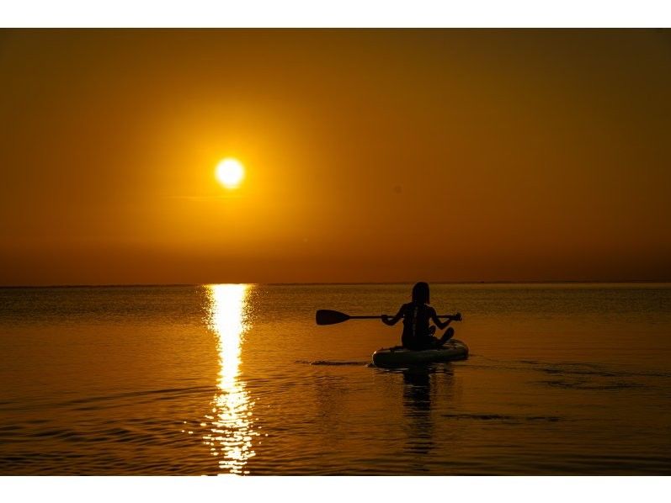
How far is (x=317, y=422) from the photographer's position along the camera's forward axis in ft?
46.4

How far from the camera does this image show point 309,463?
11.2 metres

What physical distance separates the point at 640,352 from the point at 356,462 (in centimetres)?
1793

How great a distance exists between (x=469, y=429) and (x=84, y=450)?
5.61m

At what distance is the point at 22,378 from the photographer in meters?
21.3

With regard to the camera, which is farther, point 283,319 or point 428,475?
point 283,319

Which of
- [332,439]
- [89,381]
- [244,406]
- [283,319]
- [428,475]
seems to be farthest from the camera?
[283,319]

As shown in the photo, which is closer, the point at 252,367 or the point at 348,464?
the point at 348,464

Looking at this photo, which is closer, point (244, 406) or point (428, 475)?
point (428, 475)

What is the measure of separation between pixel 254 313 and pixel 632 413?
58358mm

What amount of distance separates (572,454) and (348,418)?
417cm

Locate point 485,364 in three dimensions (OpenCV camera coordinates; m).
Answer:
(3.92, 2.97, 23.26)

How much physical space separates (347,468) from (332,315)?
43.0ft

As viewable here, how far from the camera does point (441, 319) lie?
5515 cm

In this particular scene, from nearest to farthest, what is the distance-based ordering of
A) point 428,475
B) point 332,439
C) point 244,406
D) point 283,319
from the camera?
1. point 428,475
2. point 332,439
3. point 244,406
4. point 283,319

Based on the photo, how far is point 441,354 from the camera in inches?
873

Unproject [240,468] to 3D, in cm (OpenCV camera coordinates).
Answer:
(-117, 268, 1096)

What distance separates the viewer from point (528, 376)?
20.5 meters

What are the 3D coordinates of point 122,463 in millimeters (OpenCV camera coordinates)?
(-2692, 2676, 11228)

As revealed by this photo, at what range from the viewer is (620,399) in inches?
643

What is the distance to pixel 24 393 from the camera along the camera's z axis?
18565 mm

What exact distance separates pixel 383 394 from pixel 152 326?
105 feet

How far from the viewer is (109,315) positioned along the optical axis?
67.1 metres
